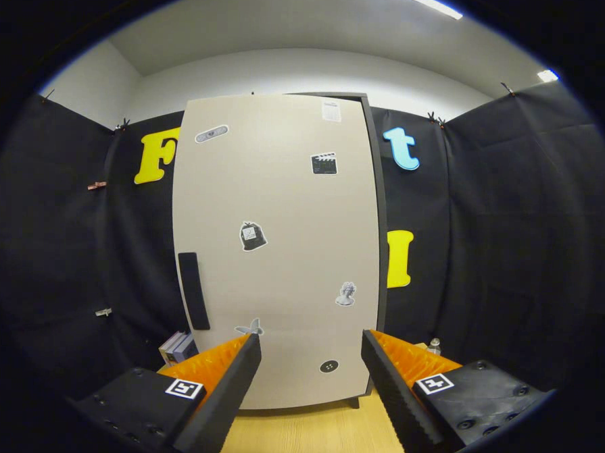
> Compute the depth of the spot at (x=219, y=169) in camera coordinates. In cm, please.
26.9
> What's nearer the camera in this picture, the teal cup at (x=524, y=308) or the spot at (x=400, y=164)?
not found
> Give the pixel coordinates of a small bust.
(x=346, y=294)
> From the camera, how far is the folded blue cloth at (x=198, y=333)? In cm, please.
not in frame
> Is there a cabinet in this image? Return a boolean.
true
